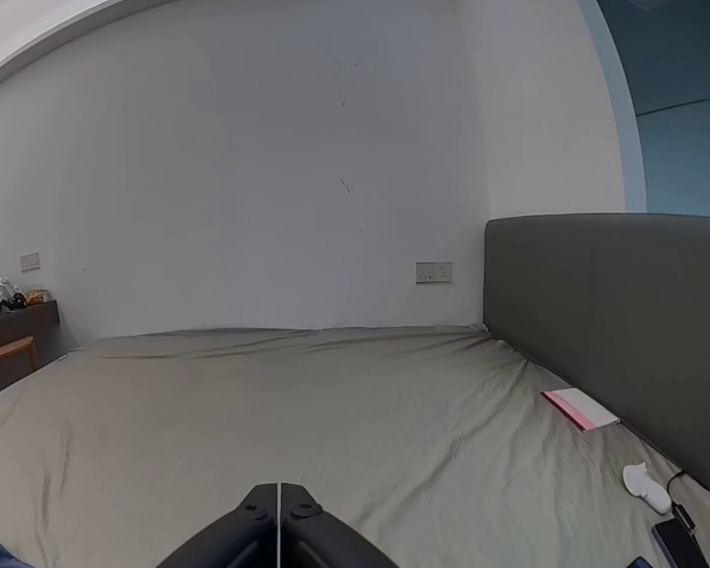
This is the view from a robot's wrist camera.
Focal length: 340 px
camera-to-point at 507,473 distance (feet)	1.7
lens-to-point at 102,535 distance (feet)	1.0
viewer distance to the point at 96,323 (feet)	4.6
